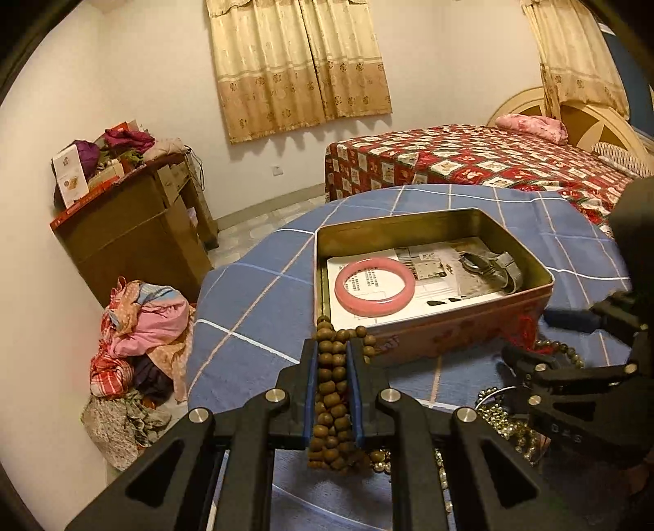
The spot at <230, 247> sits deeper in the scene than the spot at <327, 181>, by 12.5 in.
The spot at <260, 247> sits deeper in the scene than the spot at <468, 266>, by 4.1 in.
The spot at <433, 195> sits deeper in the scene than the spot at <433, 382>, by 9.3 in.
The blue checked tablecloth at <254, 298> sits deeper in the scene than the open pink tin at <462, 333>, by 3.7 in.
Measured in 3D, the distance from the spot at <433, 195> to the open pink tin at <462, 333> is 12.3 in.
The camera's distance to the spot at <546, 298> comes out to 5.8 in.
